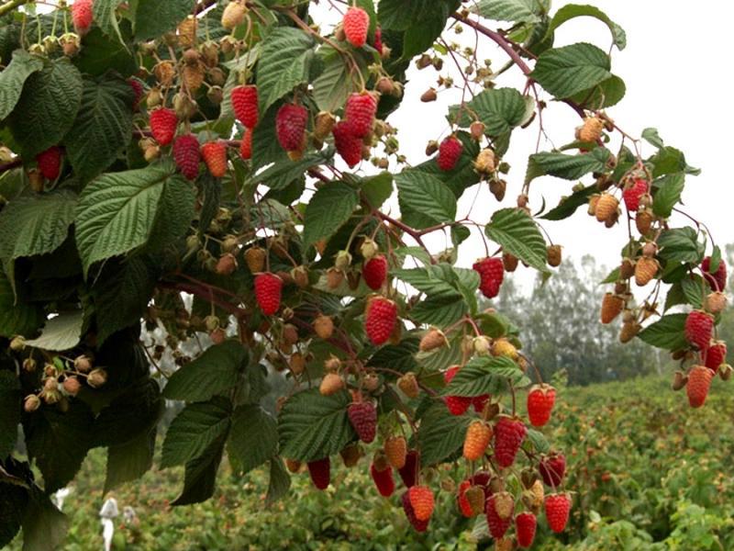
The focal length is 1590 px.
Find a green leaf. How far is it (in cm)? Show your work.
Location: (120, 210)
Edge pixels: (79, 252), (171, 162)
Apparent size = √((171 − 79)² + (252 − 162)²) = 129 px
Real size ≈ 8.0 cm
Depth = focal length × real size ÷ apparent size = 1590 × 8.0 ÷ 129 = 98.6 cm
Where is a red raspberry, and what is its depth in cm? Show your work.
Location: (508, 440)
Edge pixels: (502, 466), (512, 418)
Apparent size = √((512 − 502)² + (466 − 418)²) = 49 px
Real size ≈ 3.0 cm
Depth = focal length × real size ÷ apparent size = 1590 × 3.0 ÷ 49 = 97.3 cm
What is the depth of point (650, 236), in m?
1.031
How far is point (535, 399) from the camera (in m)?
0.993
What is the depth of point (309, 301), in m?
1.164
